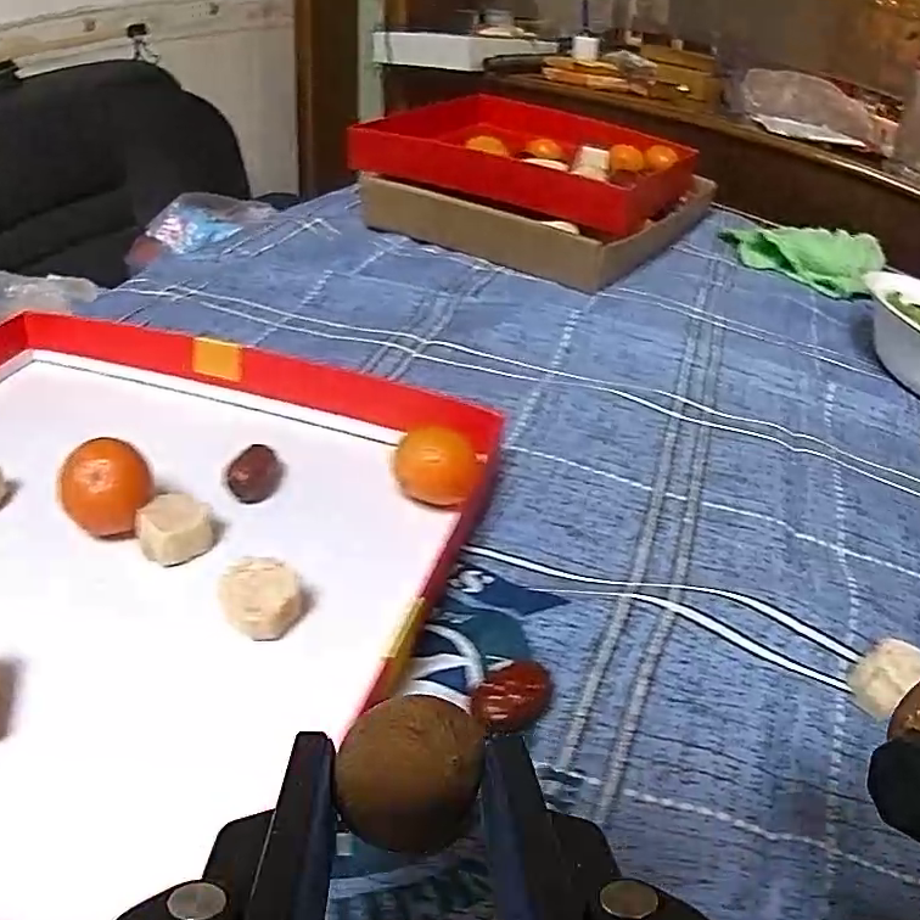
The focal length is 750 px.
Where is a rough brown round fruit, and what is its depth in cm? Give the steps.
Location: (411, 756)
Opposite edges: (387, 850), (426, 695)
Apparent size = sqrt((426 - 387)**2 + (850 - 695)**2) = 160 px
Actual size ~ 2.5 cm
Distance from the camera = focal length * actual size / apparent size = 750 * 2.5 / 160 = 11.7 cm
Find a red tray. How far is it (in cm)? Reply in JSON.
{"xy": [411, 146], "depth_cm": 50.9}
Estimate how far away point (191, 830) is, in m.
0.180
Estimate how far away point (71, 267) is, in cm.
106.4
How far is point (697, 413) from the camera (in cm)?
36.0
